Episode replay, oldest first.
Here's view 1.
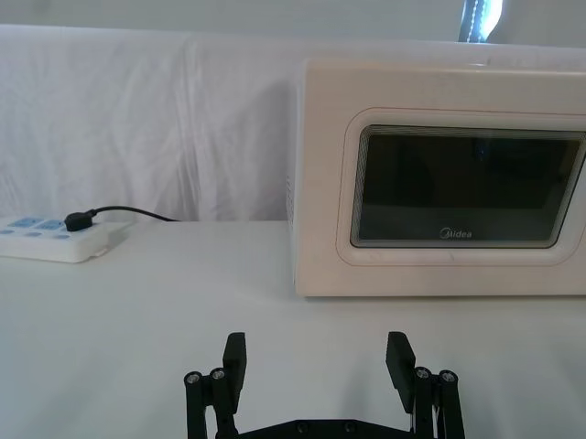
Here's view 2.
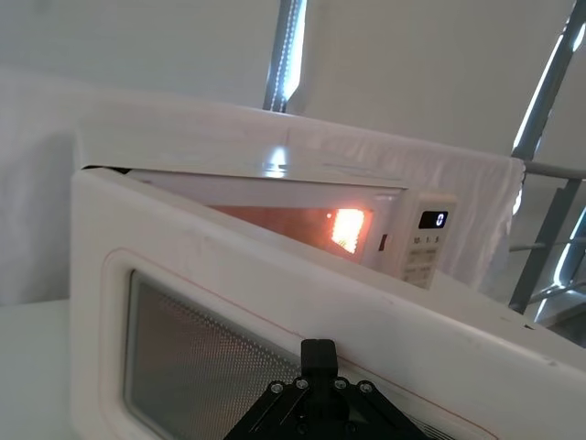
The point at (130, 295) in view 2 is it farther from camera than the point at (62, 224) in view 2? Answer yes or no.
no
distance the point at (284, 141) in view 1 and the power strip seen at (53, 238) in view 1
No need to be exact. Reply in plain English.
approx 15 in
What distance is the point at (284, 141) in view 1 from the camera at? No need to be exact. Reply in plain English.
26 in or so.
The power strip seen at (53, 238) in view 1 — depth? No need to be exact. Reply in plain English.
Depth: 18 in.
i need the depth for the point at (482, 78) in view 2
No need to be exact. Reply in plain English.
The camera is 50 in from the point at (482, 78) in view 2.
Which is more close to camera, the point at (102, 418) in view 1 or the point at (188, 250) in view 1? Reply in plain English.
The point at (102, 418) in view 1 is closest.
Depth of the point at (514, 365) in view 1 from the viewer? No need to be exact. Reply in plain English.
Estimated at 13 in.
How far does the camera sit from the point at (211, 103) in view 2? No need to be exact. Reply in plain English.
Estimated at 24 in.
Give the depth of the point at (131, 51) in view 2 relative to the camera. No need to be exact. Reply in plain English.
28 in or so.
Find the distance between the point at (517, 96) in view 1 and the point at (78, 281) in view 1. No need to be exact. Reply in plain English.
approx 20 in
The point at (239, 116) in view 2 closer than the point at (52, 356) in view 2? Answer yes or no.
no
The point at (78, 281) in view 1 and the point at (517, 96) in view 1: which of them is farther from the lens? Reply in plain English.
The more distant is the point at (78, 281) in view 1.
